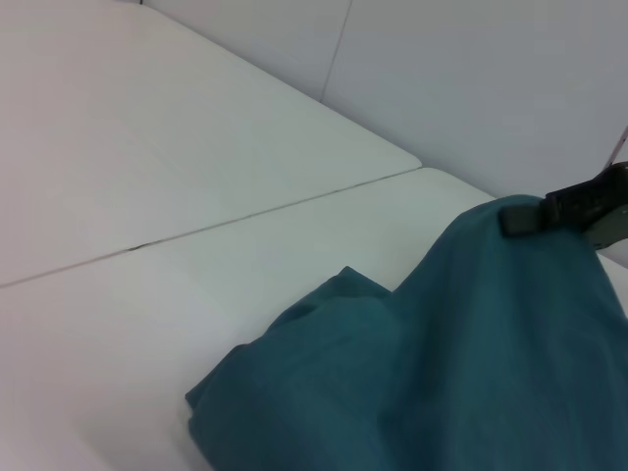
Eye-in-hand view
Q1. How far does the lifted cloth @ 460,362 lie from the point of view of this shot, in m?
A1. About 0.316 metres from the camera.

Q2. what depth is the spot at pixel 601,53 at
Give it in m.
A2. It's 0.647 metres away.

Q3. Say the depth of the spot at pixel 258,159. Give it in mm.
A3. Approximately 619 millimetres.

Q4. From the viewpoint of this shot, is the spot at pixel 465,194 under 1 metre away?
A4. Yes

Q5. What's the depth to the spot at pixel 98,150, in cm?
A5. About 52.4 centimetres.

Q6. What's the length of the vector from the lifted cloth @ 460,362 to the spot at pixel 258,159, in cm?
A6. Straight line: 36.2 centimetres.

